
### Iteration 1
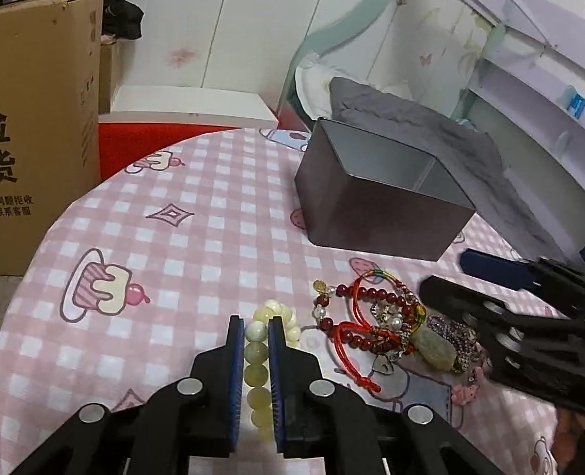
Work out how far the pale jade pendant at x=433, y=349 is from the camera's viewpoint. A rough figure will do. 20 cm

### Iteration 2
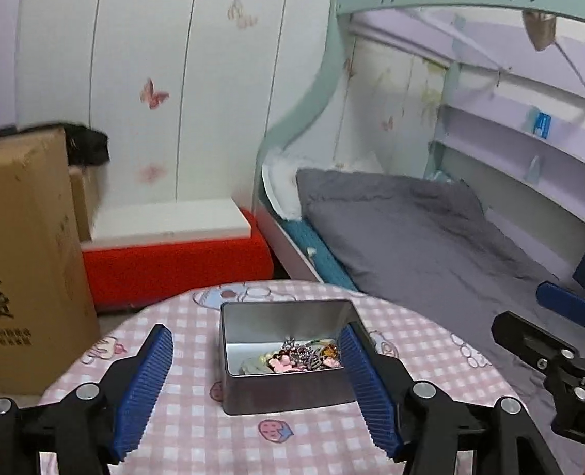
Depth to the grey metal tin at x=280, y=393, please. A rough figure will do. 26 cm
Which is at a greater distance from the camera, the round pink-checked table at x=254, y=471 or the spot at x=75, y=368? The spot at x=75, y=368
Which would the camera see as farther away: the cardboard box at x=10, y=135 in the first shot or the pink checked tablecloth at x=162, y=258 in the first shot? The cardboard box
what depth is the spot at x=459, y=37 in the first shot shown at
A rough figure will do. 136 cm
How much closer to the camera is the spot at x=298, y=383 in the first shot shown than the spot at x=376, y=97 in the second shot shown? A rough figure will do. 145 cm
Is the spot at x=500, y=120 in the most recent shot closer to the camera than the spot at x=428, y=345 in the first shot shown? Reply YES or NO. NO
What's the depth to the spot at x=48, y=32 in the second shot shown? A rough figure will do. 78 cm
